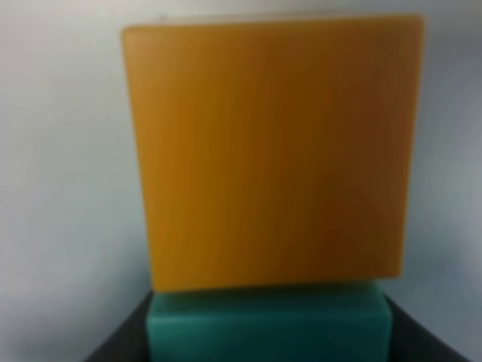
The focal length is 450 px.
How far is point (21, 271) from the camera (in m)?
0.124
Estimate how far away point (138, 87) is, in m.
0.074
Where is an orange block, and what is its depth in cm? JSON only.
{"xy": [275, 124], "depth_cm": 7.6}
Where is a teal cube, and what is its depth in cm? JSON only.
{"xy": [340, 322], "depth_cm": 9.0}
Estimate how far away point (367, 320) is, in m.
0.090
